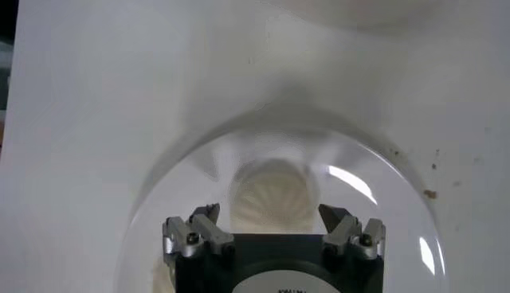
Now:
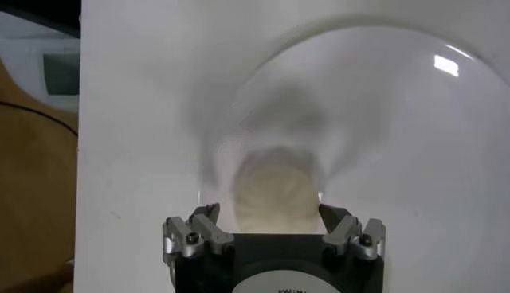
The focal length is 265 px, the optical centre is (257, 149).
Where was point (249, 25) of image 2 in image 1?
[186, 104]
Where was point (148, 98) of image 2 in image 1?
[78, 168]
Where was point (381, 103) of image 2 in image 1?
[306, 190]
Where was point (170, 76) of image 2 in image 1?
[102, 148]
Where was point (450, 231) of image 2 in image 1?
out of view
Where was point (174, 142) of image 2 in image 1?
[102, 214]
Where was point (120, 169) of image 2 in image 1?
[41, 239]
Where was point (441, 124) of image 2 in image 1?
[361, 214]
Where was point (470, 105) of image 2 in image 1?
[386, 200]
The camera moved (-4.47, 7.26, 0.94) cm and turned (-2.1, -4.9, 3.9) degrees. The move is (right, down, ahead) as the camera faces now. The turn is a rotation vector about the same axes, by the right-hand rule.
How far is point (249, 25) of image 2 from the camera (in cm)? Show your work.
Match in image 1: (186, 104)
Lens distortion: small
With the camera's turn undone = (186, 104) rotated by (2.1, 4.9, -3.9) degrees = (206, 99)
Disparity in y = 99 − 25 = 74 px
Pixels from centre = 99 − 149 = -50 px
Depth = (focal length × move down − pixels from centre × move ahead) / disparity = (265 × 7.26 − (-50) × 0.94) / 74 = (1923.9 − (-47)) / 74 = 1970.9 / 74 = 26.6 cm
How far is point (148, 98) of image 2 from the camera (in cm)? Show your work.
Match in image 1: (78, 168)
Lens distortion: small
With the camera's turn undone = (78, 168) rotated by (2.1, 4.9, -3.9) degrees = (111, 168)
Disparity in y = 168 − 98 = 70 px
Pixels from centre = 168 − 149 = 19 px
Depth = (focal length × move down − pixels from centre × move ahead) / disparity = (265 × 7.26 − 19 × 0.94) / 70 = (1923.9 − 17.86) / 70 = 1906.04 / 70 = 27.2 cm
